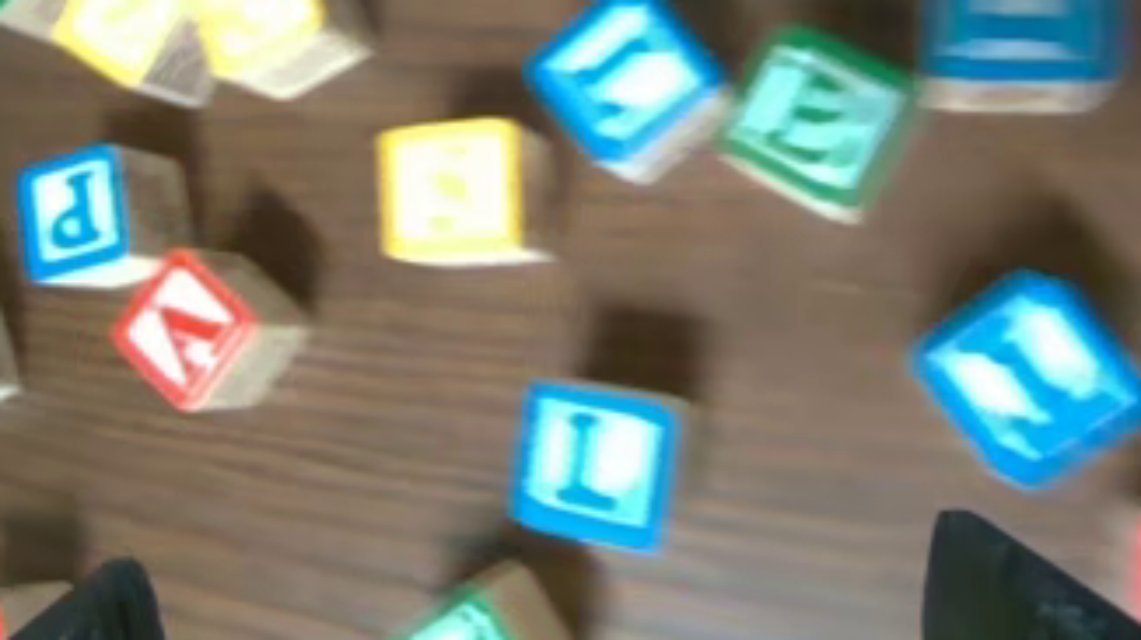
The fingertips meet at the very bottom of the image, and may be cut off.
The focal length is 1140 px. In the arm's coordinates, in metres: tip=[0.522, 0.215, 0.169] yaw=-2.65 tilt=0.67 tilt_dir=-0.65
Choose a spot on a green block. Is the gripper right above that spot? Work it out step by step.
Green block: at (827, 103)
Going straight down, the gripper lands at: (754, 499)
Offset right in the image ≈ 0.021 m
Offset up in the image ≈ 0.081 m
Image right, in the arm's axes = (cos(yaw), sin(yaw)) = (cos(-2.65), sin(-2.65)) = (-0.882, -0.472)
Image up, in the arm's axes = (-sin(yaw), cos(yaw)) = (0.472, -0.882)
Move = offset right × image right + offset up × image up = 0.021 × (-0.882, -0.472) + 0.081 × (0.472, -0.882) = (0.020, -0.081) m
Goal = tip + move = (0.522, 0.215) + (0.020, -0.081) = (0.542, 0.134) m
Length of the move = √(0.020² + (-0.081)²) = 0.083 m
Lined up (within 0.02 m)? 0.083 ≥ 0.02, so no
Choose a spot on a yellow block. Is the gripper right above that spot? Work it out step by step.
Yellow block: at (120, 19)
Going straight down, the gripper lands at: (754, 499)
Offset right in the image ≈ -0.150 m
Offset up in the image ≈ 0.116 m
Image right, in the arm's axes = (cos(yaw), sin(yaw)) = (cos(-2.65), sin(-2.65)) = (-0.882, -0.472)
Image up, in the arm's axes = (-sin(yaw), cos(yaw)) = (0.472, -0.882)
Move = offset right × image right + offset up × image up = -0.150 × (-0.882, -0.472) + 0.116 × (0.472, -0.882) = (0.187, -0.032) m
Goal = tip + move = (0.522, 0.215) + (0.187, -0.032) = (0.709, 0.183) m
Length of the move = √(0.187² + (-0.032)²) = 0.190 m
Lined up (within 0.02 m)? 0.190 ≥ 0.02, so no
